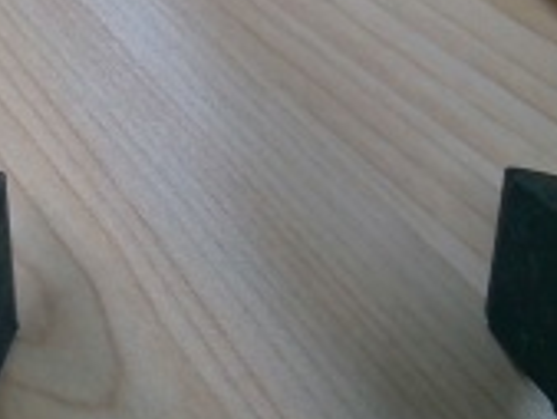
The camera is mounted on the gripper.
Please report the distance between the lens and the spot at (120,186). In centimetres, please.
about 11.2cm
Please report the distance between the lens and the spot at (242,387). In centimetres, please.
about 10.0cm
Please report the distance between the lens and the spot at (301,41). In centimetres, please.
about 12.9cm
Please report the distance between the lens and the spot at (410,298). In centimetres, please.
about 10.9cm
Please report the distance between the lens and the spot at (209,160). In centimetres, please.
about 11.6cm
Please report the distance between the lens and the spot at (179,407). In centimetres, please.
about 9.8cm
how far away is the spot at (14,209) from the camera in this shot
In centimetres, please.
about 10.8cm
